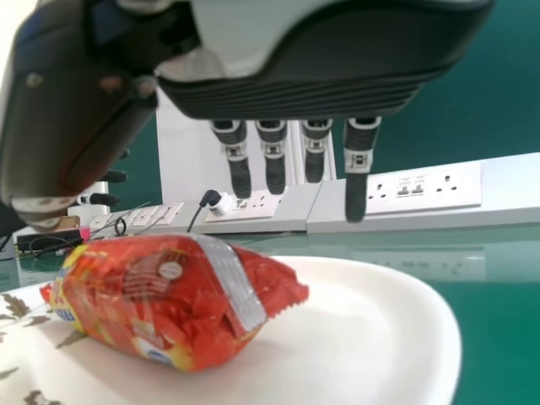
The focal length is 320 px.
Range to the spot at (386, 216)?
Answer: About 43.7 cm
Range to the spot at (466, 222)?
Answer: About 36.6 cm
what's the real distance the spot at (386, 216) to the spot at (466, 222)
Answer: About 11.1 cm
